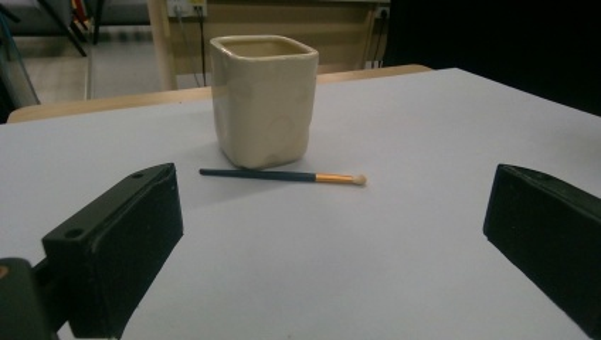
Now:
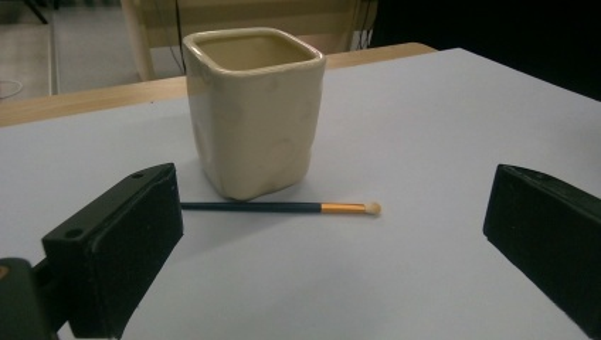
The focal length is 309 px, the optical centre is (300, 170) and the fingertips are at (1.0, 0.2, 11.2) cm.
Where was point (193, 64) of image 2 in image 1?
[217, 57]
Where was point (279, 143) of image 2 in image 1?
[280, 119]
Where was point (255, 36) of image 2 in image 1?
[266, 41]
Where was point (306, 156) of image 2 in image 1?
[305, 135]
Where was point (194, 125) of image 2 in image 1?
[215, 112]
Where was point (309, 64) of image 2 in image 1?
[305, 56]
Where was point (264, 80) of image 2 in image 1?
[269, 65]
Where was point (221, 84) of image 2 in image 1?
[238, 67]
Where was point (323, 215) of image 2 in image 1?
[317, 183]
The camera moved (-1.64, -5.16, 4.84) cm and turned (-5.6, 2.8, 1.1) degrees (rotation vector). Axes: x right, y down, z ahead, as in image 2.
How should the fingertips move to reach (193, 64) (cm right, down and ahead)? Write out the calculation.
In image 1: (217, 57)
Lens distortion: small
Corrected for the turn = (217, 57) rotated by (5.6, -2.8, -1.1) degrees = (194, 21)
Disparity in y = 21 − 64 = -43 px
Pixels from centre = 21 − 170 = -149 px
Depth = (focal length × move down − pixels from centre × move ahead) ÷ disparity = (309 × (-5.16) − (-149) × 4.84) ÷ (-43) = (-1594.44 − (-721.16)) ÷ (-43) = -873.28 ÷ (-43) = 20.3 cm
Right of the camera = (x − centre x) × depth ÷ focal length = (193 − 300) × 20.3 ÷ 309 = -7.0 cm
Down from the camera = (y − centre y) × depth ÷ focal length = (64 − 170) × 20.3 ÷ 309 = -7.0 cm
From the fingertips = (right, down, depth) − fingertips = (-7.0, -7.0, 20.3) − (1.0, 0.2, 11.2) = (-8.0, -7.2, 9.1) cm
Would closing now pinch that exact spot? no
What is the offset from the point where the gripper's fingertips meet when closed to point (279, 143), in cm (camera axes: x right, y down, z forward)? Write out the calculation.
In image 1: (280, 119)
Lens distortion: small
Corrected for the turn = (280, 119) rotated by (5.6, -2.8, -1.1) degrees = (263, 88)
Disparity in y = 88 − 143 = -55 px
Pixels from centre = 88 − 170 = -82 px
Depth = (focal length × move down − pixels from centre × move ahead) ÷ disparity = (309 × (-5.16) − (-82) × 4.84) ÷ (-55) = (-1594.44 − (-396.88)) ÷ (-55) = -1197.56 ÷ (-55) = 21.8 cm
Right of the camera = (x − centre x) × depth ÷ focal length = (279 − 300) × 21.8 ÷ 309 = -1.5 cm
Down from the camera = (y − centre y) × depth ÷ focal length = (143 − 170) × 21.8 ÷ 309 = -1.9 cm
From the fingertips = (right, down, depth) − fingertips = (-1.5, -1.9, 21.8) − (1.0, 0.2, 11.2) = (-2.5, -2.1, 10.6) cm
Would closing now pinch that exact spot? no
